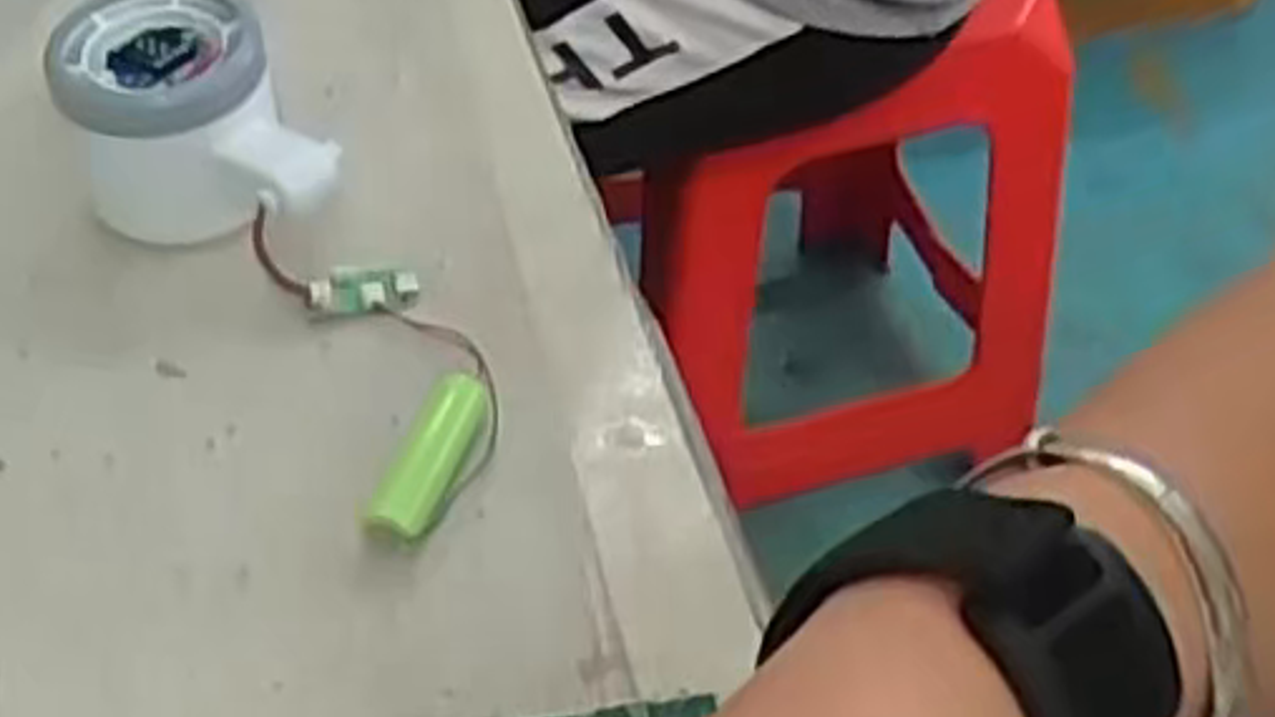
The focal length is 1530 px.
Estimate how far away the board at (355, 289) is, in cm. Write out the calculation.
Edges: (304, 292), (420, 292)
True size ≈ 3.1 cm
Size in pixels = 420 − 304 = 116 px
Distance from the camera = focal length × true size ÷ size in pixels = 1530 × 3.1 ÷ 116 = 40.9 cm
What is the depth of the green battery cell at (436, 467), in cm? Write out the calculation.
Edges: (482, 380), (390, 538)
True size ≈ 4.4 cm
Size in pixels = √((482 − 390)² + (538 − 380)²) = 183 px
Distance from the camera = focal length × true size ÷ size in pixels = 1530 × 4.4 ÷ 183 = 36.8 cm
